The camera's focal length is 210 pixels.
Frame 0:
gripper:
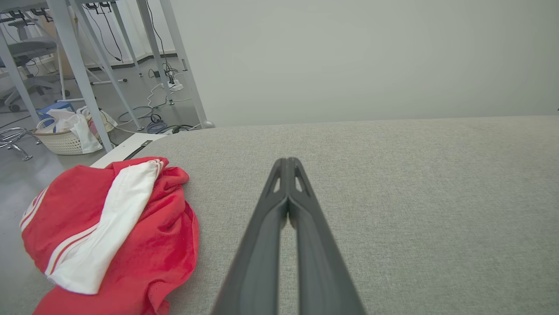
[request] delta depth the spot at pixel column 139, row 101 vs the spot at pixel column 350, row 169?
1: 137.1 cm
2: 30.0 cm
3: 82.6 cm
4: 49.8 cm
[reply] 1: 137.1 cm
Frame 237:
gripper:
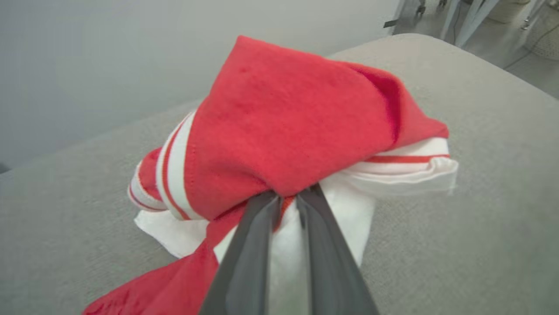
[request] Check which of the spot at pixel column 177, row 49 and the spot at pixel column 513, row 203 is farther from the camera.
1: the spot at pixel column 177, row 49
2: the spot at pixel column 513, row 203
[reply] 1: the spot at pixel column 177, row 49
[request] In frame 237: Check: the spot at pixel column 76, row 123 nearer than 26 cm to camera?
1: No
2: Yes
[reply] 1: No
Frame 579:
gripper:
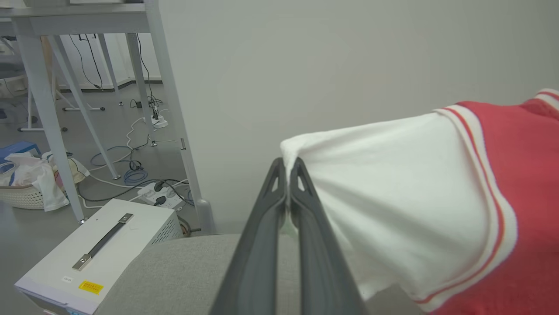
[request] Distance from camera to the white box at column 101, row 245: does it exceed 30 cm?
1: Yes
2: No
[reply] 1: Yes
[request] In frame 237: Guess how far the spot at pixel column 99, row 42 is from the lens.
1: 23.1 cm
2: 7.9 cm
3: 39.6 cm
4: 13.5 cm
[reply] 3: 39.6 cm
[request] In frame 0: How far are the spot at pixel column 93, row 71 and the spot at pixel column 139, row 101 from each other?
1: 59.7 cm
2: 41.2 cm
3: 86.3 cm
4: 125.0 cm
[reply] 4: 125.0 cm
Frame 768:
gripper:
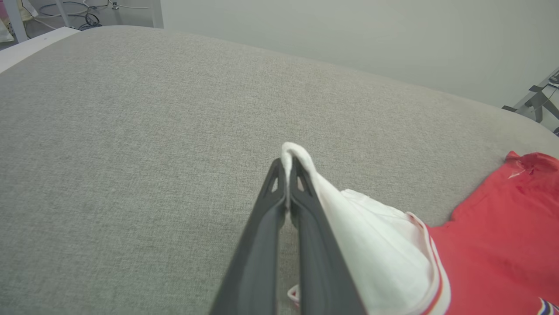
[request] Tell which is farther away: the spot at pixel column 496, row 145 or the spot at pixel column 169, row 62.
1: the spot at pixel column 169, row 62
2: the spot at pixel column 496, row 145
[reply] 2: the spot at pixel column 496, row 145
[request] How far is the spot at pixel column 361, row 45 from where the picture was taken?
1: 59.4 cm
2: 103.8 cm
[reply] 1: 59.4 cm
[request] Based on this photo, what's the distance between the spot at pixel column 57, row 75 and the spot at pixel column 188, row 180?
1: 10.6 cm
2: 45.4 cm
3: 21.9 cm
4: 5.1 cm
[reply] 3: 21.9 cm
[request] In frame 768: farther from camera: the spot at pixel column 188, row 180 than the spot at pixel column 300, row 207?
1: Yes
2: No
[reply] 1: Yes
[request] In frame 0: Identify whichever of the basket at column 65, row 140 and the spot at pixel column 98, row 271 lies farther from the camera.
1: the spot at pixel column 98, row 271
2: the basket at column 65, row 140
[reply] 2: the basket at column 65, row 140
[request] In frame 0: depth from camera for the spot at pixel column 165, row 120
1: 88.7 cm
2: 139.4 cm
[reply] 2: 139.4 cm
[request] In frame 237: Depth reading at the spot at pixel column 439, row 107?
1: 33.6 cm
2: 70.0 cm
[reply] 1: 33.6 cm
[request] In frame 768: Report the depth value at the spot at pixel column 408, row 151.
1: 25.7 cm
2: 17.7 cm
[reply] 1: 25.7 cm
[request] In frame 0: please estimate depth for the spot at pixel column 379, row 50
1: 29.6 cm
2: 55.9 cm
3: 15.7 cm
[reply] 2: 55.9 cm
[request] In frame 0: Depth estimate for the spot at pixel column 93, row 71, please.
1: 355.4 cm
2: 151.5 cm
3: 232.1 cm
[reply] 3: 232.1 cm
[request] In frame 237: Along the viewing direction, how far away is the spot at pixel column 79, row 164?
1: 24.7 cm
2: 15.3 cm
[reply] 1: 24.7 cm
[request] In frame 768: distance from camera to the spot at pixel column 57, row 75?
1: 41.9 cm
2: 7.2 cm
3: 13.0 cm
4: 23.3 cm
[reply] 4: 23.3 cm
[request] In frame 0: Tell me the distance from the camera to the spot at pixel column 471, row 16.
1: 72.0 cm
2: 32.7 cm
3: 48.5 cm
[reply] 3: 48.5 cm
